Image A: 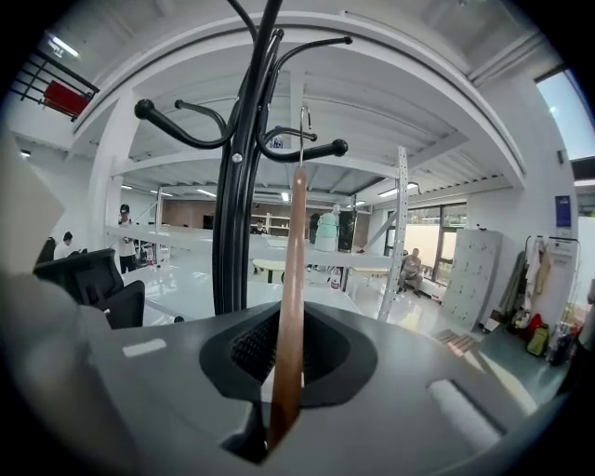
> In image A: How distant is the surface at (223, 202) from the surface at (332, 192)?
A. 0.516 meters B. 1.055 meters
B.
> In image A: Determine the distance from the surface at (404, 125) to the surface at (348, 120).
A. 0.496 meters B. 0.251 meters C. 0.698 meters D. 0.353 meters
C.
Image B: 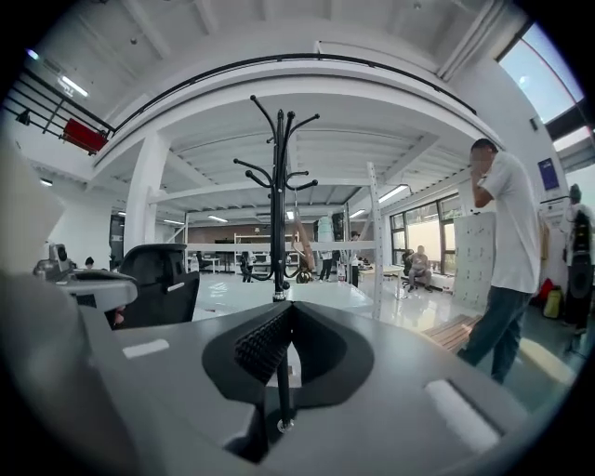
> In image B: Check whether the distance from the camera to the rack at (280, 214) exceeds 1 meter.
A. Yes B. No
B.
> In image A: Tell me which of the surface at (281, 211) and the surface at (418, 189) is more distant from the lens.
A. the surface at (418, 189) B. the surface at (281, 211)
B.
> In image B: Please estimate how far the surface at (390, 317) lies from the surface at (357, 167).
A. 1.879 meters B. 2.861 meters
B.
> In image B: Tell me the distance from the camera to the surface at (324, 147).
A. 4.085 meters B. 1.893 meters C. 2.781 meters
B.
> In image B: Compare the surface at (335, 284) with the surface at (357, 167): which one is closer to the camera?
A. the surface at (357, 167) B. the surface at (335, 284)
B.
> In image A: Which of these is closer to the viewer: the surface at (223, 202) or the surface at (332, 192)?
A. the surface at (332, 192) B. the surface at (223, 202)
B.
